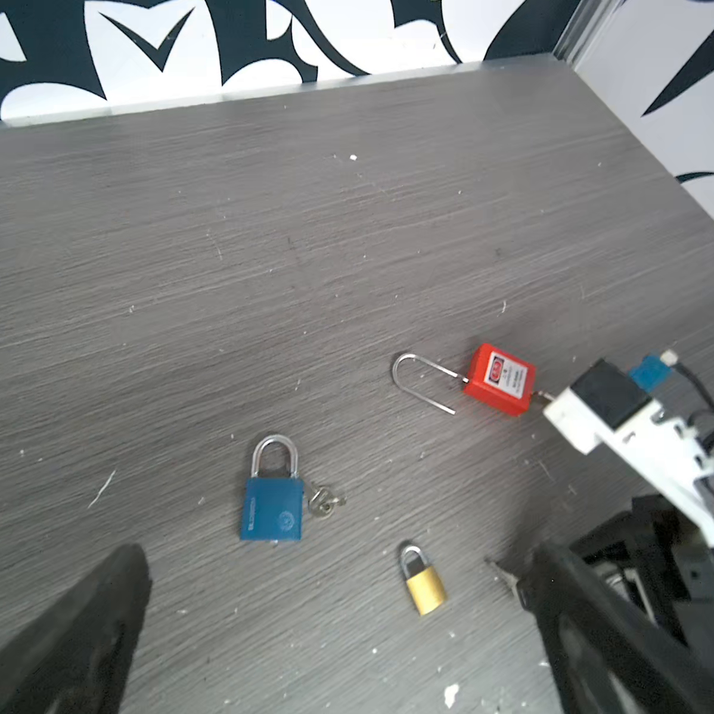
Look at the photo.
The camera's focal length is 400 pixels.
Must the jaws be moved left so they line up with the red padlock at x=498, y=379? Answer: No.
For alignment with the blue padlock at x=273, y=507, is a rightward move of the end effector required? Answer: No.
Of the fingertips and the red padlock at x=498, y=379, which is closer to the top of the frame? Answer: The red padlock at x=498, y=379.
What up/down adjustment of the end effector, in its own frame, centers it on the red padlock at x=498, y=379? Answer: Down: 8 centimeters.
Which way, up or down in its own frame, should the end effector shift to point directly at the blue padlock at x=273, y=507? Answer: Down.
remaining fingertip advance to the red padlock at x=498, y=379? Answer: 20 centimeters.
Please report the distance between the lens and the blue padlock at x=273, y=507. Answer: 25 centimeters.
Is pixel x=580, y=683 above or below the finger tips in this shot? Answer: Below.
